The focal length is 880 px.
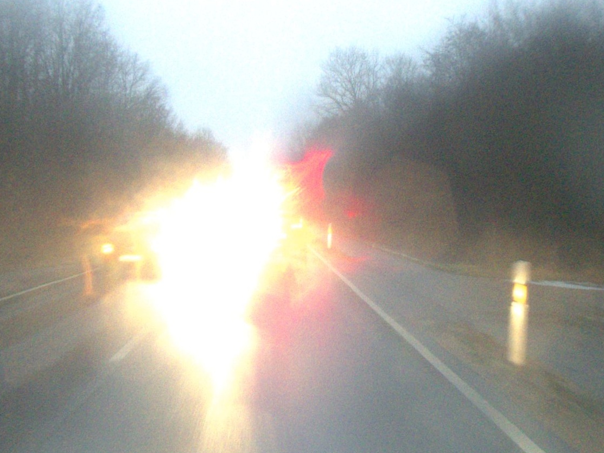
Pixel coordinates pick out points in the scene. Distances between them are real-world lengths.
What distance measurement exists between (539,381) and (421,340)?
1.91 meters

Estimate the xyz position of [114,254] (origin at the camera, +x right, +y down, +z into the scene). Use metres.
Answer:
(-4.69, 0.66, 21.94)

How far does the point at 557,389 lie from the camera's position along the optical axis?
8475 mm

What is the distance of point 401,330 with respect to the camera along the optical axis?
11.9 meters

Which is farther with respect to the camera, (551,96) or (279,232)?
(551,96)

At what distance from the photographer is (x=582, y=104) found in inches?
1138

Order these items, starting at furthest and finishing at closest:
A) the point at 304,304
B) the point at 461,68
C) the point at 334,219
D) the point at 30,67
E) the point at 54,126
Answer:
the point at 54,126, the point at 30,67, the point at 334,219, the point at 461,68, the point at 304,304

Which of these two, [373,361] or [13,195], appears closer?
[373,361]

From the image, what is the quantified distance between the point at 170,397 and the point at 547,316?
4.31 meters

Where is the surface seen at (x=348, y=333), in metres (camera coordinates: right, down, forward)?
(0.59, 1.30, 11.16)

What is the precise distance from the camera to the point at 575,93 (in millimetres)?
28716

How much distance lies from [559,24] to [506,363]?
64.3 feet

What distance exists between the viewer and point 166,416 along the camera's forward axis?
6518 millimetres

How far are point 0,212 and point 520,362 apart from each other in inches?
1149

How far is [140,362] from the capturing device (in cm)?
945

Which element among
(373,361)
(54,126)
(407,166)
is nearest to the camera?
(373,361)

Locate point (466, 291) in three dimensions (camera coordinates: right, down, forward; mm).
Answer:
(1797, 678, 9582)

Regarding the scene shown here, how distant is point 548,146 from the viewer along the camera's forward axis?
30.7 m

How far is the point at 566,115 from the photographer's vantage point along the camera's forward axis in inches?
1207

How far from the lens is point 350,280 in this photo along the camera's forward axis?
66.3 feet

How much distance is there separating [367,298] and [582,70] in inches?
580

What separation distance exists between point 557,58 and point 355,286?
13.2 meters

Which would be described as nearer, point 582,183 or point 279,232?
point 279,232
